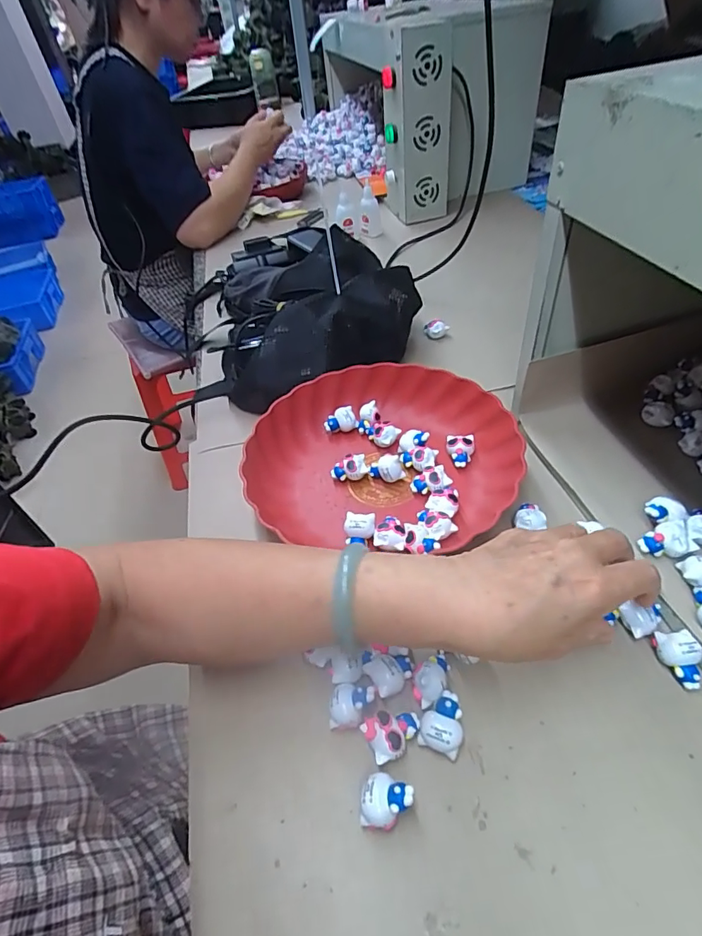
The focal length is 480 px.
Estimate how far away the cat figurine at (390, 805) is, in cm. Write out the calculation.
Edges: (385, 772), (385, 831)
Actual size ~ 3.4 cm
Apparent size = 831 - 772 = 59 px
Depth = focal length * actual size / apparent size = 480 * 3.4 / 59 = 27.7 cm
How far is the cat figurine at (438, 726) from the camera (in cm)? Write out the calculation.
Edges: (448, 690), (448, 759)
Actual size ~ 4.3 cm
Apparent size = 759 - 690 = 69 px
Depth = focal length * actual size / apparent size = 480 * 4.3 / 69 = 29.9 cm
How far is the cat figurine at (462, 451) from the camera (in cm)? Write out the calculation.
Edges: (460, 435), (460, 468)
Actual size ~ 3.2 cm
Apparent size = 468 - 435 = 33 px
Depth = focal length * actual size / apparent size = 480 * 3.2 / 33 = 46.5 cm
